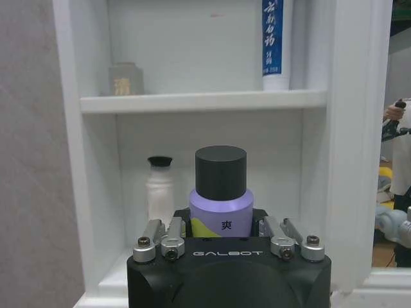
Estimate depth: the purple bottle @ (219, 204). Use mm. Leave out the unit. 173
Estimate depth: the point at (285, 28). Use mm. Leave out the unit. 301
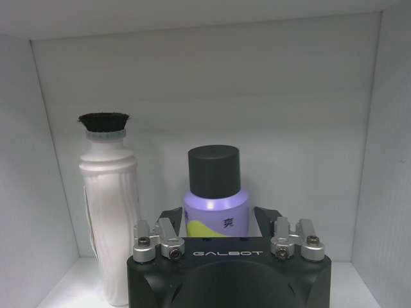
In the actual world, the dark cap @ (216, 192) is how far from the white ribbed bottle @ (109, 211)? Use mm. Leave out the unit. 80
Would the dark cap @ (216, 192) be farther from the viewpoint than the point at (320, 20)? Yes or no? no
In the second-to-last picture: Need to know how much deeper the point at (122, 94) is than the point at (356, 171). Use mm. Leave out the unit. 55
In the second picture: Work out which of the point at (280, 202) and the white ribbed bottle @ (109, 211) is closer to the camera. white ribbed bottle @ (109, 211)
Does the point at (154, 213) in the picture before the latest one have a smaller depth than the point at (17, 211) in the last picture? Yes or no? no
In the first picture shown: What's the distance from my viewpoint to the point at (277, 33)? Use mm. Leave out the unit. 304
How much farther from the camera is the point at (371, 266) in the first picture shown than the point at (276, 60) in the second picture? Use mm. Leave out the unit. 70
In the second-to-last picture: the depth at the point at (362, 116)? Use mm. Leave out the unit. 238
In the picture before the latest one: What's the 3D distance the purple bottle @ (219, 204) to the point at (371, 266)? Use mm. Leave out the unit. 216
